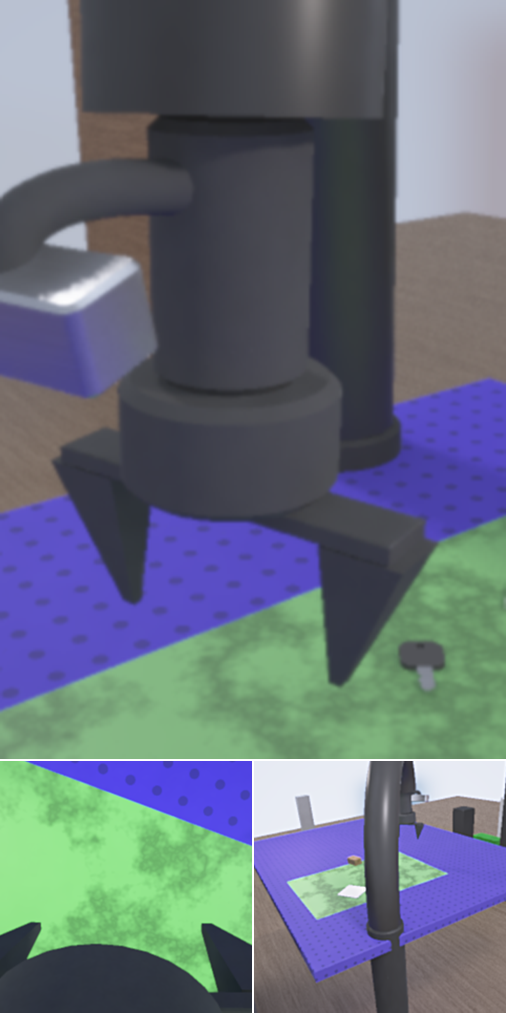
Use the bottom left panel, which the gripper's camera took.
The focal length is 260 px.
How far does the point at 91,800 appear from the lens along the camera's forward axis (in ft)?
0.640

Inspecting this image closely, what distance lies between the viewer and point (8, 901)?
23.1 centimetres

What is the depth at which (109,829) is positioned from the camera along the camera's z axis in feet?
0.668

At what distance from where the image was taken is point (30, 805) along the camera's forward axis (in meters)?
0.198

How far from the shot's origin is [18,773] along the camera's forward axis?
188 millimetres

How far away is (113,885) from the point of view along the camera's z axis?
223mm

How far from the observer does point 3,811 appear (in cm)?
20.0
